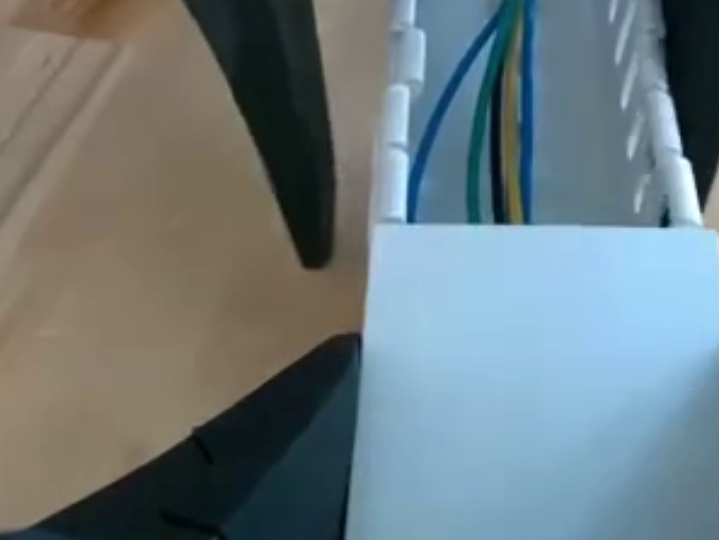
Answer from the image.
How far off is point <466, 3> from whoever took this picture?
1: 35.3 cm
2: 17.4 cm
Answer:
2
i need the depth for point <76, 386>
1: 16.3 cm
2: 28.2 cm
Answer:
1
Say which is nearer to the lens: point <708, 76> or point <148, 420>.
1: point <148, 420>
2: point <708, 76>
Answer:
2
